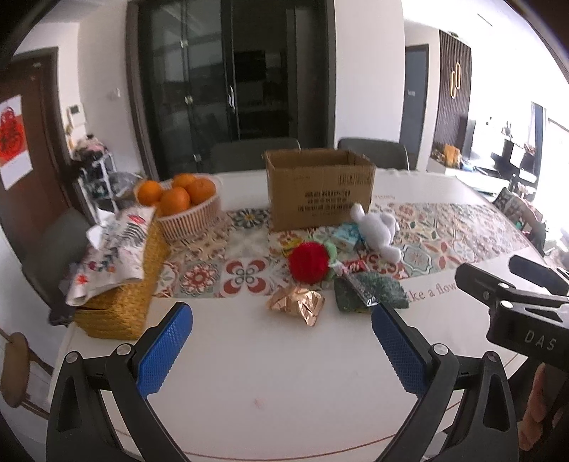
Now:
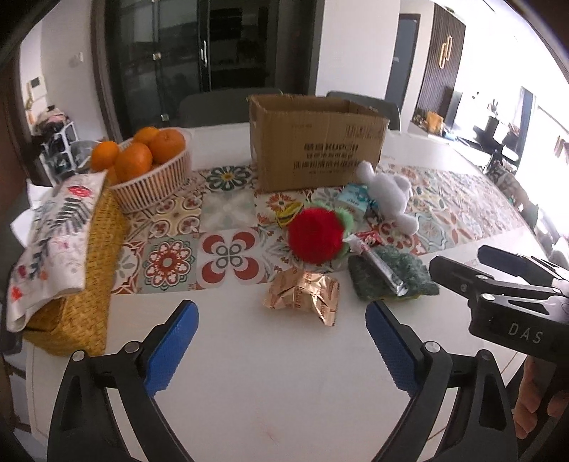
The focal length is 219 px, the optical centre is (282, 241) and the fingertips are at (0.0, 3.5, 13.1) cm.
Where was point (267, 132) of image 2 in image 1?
[275, 184]
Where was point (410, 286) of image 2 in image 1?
[381, 301]
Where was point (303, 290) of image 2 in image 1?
[292, 298]
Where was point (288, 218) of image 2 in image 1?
[290, 250]
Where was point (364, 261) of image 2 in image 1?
[344, 282]
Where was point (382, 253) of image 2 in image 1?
[362, 276]
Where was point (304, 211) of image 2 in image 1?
[301, 245]
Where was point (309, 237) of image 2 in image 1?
[302, 263]
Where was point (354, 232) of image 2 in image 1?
[340, 261]
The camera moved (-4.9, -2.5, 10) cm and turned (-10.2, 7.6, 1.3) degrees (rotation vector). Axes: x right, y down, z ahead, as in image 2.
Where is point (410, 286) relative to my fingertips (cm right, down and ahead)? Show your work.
Match in image 1: (381, 301)
Lens distortion: too large to triangulate
Depth by eye ≈ 24.3 cm
Right of the camera ≈ 16.5 cm
Down from the camera ≈ 5.8 cm
Offset = (right, down, depth) − fingertips = (16.5, 5.8, 24.3) − (0.0, 3.5, 13.1) = (16.5, 2.3, 11.2) cm
Between the fingers? no
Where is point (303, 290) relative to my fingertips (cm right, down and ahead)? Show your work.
Match in image 1: (292, 298)
Lens distortion: small
Without the rotation = (292, 298) rotated by (10.2, -7.6, -1.3) degrees = (264, 258)
Parallax in x = 264 − 303 = -39 px
Pixels from centre = 264 − 282 = -18 px
Depth = (focal length × move right − pixels from centre × move ahead) ÷ parallax = (219 × (-4.9) − (-18) × 10) ÷ (-39) = (-1073.1 − (-180)) ÷ (-39) = -893.1 ÷ (-39) = 22.9 cm
Right of the camera ≈ 2.3 cm
Down from the camera ≈ 5.2 cm
Offset = (right, down, depth) − fingertips = (2.3, 5.2, 22.9) − (0.0, 3.5, 13.1) = (2.3, 1.7, 9.8) cm
Between the fingers? no
